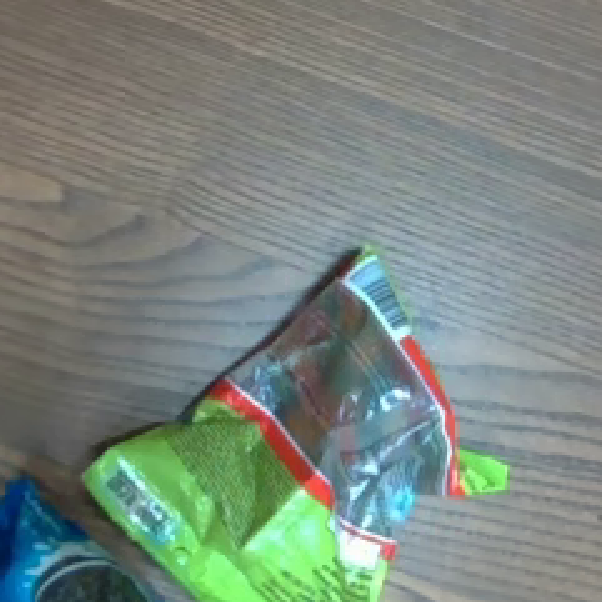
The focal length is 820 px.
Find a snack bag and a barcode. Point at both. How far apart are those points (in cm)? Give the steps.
Snack bag: pixel (263, 493), depth: about 34.7 cm
Barcode: pixel (368, 281), depth: about 35.7 cm
Gap in the image plane: about 10.3 cm
Depth gap = 35.7 - 34.7 = 1.0 cm
Distance = sqrt(gap in the image plane^2 + depth gap^2) = sqrt(10.3^2 + 1.0^2) = 10.3 cm
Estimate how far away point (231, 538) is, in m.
0.349
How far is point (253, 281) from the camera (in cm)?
38.1
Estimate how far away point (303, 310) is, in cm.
36.5
